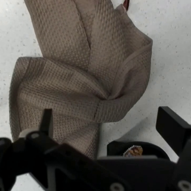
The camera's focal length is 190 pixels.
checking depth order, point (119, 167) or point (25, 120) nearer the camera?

Point (119, 167)

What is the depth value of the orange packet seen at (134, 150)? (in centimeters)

27.9 centimetres

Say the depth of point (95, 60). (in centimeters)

29.0 centimetres

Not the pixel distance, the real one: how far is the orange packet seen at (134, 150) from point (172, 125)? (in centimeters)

14.7 centimetres

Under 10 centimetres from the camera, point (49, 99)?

No

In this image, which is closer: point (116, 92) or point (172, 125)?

Point (172, 125)

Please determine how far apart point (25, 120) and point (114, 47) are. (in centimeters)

17.2 centimetres

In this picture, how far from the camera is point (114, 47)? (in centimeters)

28.1 centimetres

